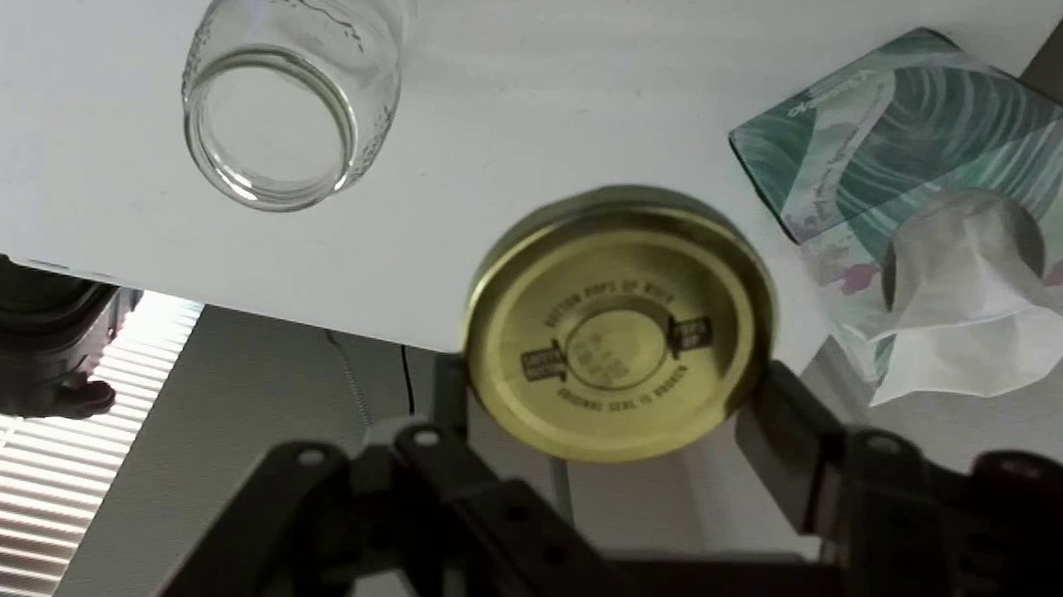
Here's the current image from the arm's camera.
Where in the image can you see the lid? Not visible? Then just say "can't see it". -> (618, 330)
